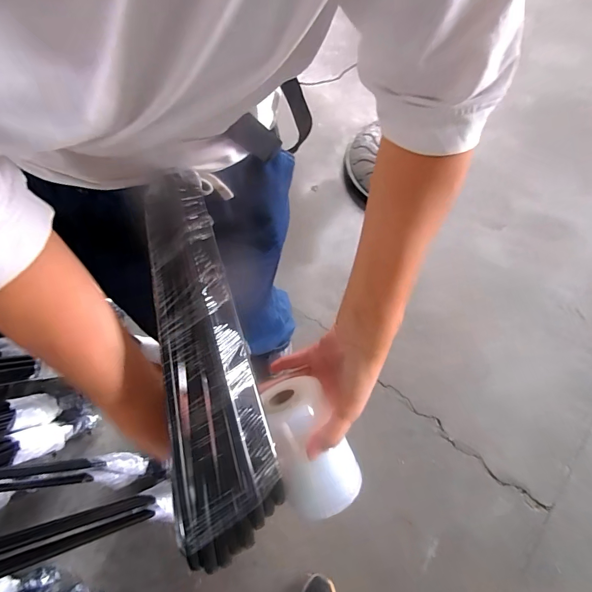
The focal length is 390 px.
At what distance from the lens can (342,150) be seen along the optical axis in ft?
4.68

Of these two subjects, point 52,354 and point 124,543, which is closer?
point 52,354

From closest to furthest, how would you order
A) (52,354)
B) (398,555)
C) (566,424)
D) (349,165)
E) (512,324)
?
(52,354)
(398,555)
(566,424)
(512,324)
(349,165)

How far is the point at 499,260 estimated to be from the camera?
4.181 feet

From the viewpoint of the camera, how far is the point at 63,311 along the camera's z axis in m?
0.30

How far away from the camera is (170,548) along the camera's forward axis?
1052 millimetres

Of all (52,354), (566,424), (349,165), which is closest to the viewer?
(52,354)

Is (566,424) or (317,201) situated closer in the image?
(566,424)

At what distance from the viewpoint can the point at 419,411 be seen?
1111 mm

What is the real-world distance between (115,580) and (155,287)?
40.71 inches

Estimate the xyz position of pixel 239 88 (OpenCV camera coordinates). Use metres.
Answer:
(-0.034, -0.126, 0.236)

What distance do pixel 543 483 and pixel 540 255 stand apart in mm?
686

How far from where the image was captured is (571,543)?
98.5 cm

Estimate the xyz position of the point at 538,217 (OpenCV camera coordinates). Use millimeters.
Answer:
(819, -263, 1306)

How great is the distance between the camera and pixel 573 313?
1207 millimetres

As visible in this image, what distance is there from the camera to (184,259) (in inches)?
12.97

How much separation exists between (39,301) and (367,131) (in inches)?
53.45

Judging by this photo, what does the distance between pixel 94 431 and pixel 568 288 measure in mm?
1475

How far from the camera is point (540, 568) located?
0.97 m

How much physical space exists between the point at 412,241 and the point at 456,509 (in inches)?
38.73

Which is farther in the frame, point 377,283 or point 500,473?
point 500,473

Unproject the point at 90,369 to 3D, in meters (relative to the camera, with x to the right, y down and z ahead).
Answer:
(-0.160, 0.057, 0.302)

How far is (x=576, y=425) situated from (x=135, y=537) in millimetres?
1248
